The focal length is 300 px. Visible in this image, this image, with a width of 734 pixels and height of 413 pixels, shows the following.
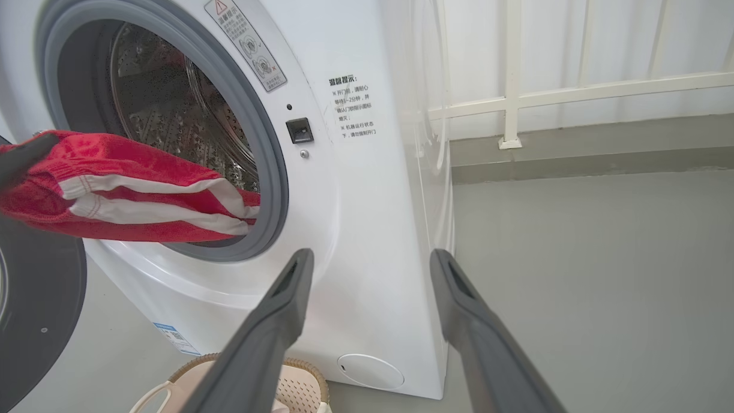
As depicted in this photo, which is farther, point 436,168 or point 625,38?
point 625,38

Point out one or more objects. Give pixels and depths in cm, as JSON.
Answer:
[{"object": "washing machine door", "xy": [33, 306], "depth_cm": 36.1}, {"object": "grey rubber seal", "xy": [273, 192], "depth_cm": 30.9}]

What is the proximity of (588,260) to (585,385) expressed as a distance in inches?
11.25

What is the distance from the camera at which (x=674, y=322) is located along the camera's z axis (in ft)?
1.525

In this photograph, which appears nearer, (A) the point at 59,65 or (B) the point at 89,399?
(A) the point at 59,65

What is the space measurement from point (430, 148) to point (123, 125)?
1.441ft

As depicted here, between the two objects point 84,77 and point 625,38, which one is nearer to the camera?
point 84,77

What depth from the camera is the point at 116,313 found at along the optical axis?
839 mm

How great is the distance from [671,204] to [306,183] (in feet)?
2.948

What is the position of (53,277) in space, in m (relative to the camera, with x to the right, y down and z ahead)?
(-0.436, 0.099, 0.380)

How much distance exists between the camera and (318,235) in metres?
0.325

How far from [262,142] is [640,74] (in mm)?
1120

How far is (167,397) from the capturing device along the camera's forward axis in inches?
17.01

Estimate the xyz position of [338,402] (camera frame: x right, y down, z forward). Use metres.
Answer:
(-0.048, 0.326, 0.481)

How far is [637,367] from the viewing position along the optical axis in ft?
1.394

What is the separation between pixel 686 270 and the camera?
0.538 meters

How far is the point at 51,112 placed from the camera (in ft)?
1.101

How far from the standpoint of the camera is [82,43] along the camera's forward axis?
0.973 ft
